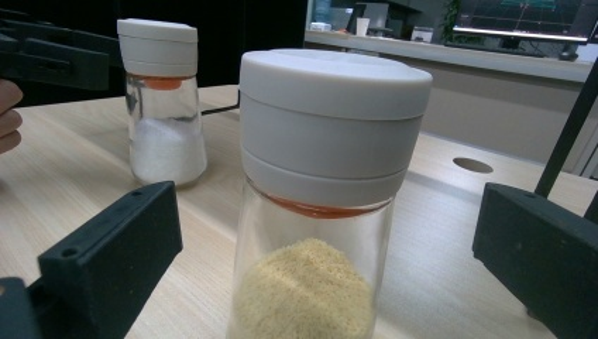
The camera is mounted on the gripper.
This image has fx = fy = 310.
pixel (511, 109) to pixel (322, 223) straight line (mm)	1622
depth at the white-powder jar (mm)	253
